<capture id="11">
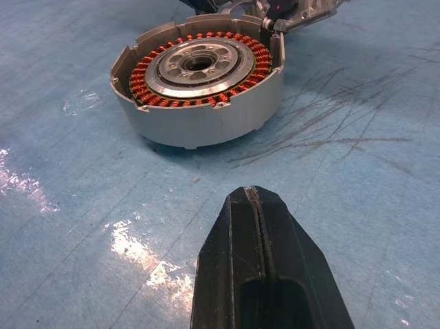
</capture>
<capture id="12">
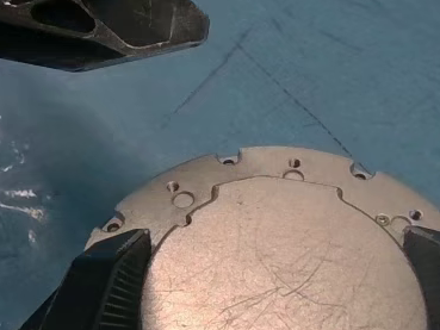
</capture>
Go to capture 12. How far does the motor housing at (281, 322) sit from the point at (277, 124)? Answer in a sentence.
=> It's about 4.5 in.
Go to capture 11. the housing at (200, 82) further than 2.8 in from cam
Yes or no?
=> Yes
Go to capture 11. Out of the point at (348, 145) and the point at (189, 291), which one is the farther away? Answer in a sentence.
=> The point at (348, 145) is deeper.
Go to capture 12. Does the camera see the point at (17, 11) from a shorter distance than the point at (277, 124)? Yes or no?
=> Yes
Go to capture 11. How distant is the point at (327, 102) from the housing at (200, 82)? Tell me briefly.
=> About 3.0 in apart.
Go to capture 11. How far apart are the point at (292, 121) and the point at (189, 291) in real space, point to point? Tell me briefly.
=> Best guess: 4.1 in.
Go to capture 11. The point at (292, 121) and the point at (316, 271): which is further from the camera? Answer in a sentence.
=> The point at (292, 121) is more distant.
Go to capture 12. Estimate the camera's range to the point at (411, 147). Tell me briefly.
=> About 7.2 in from the camera.
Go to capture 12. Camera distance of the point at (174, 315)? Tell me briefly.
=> Close to 3.4 in.
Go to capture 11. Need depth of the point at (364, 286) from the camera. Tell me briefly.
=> 3.9 in.
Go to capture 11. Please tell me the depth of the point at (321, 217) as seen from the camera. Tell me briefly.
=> Approximately 4.6 in.
